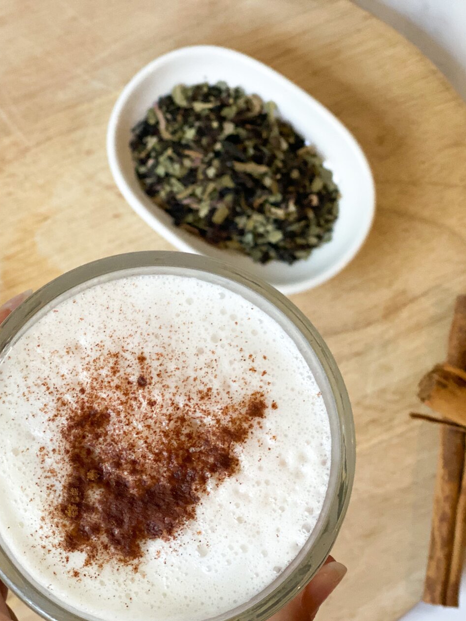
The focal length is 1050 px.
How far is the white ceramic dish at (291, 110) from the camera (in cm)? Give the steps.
Opposite edges: (124, 88), (361, 245)
Physical size ~ 9.0 cm
Size in the image = sqrt((361 - 124)**2 + (245 - 88)**2) = 284 px
Depth = focal length * physical size / size in the image = 1050 * 9.0 / 284 = 33.3 cm
